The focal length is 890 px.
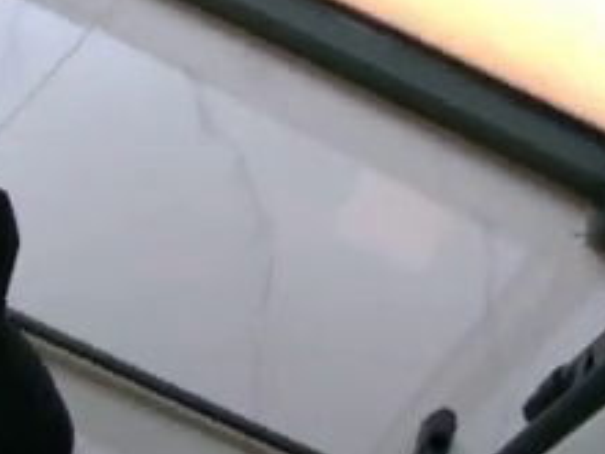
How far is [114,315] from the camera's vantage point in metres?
0.850

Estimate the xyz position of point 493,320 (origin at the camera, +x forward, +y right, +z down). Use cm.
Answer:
(90.6, 19.5, 9.6)

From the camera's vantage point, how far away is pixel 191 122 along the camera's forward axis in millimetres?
943

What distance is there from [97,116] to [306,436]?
0.395m

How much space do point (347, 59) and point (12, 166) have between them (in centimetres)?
37.3

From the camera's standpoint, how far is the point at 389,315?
891 mm

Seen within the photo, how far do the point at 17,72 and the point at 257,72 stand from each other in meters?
0.257

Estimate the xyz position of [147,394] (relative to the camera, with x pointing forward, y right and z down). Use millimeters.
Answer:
(835, -148, 160)

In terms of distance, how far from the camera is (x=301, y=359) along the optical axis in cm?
86.1

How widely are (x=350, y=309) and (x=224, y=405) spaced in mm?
159

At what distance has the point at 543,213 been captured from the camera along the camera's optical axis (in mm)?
969

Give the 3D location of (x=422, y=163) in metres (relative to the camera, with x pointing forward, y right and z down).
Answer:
(0.967, 0.130, -0.068)

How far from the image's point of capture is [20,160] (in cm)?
89.8

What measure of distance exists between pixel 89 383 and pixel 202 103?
0.321 m

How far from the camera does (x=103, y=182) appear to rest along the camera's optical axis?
902 millimetres

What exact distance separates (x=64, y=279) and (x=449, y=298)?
386mm

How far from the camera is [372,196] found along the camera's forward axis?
3.084ft

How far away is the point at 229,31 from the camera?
997mm
